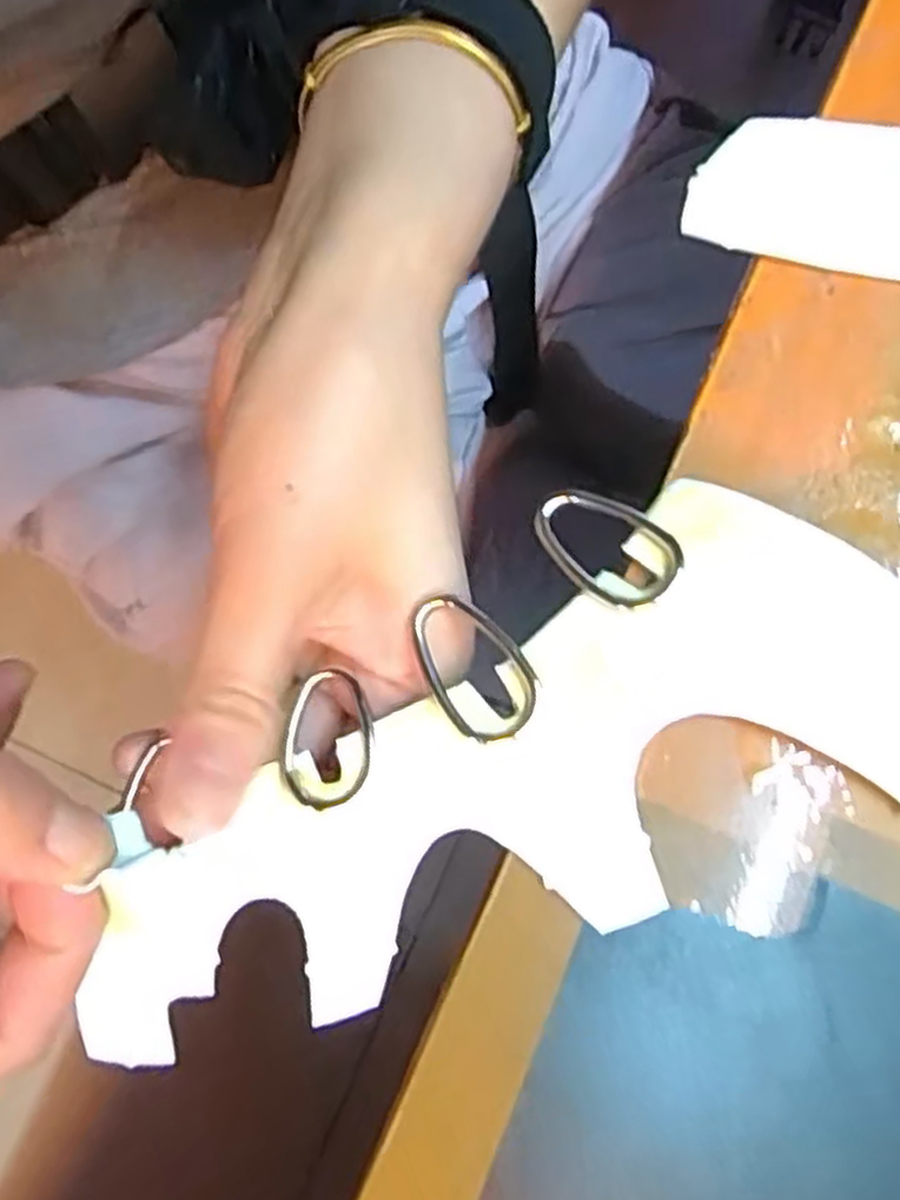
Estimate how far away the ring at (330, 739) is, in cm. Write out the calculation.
Opposite edges: (335, 669), (320, 811)
Actual size ~ 2.9 cm
Size in pixels = sqrt((335 - 320)**2 + (811 - 669)**2) = 143 px
Focal length ~ 890 px
Distance from the camera = focal length * actual size / size in pixels = 890 * 2.9 / 143 = 18.0 cm
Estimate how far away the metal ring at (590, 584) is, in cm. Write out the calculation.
Opposite edges: (547, 501), (664, 593)
Actual size ~ 3.1 cm
Size in pixels = sqrt((664 - 547)**2 + (593 - 501)**2) = 149 px
Distance from the camera = focal length * actual size / size in pixels = 890 * 3.1 / 149 = 18.5 cm
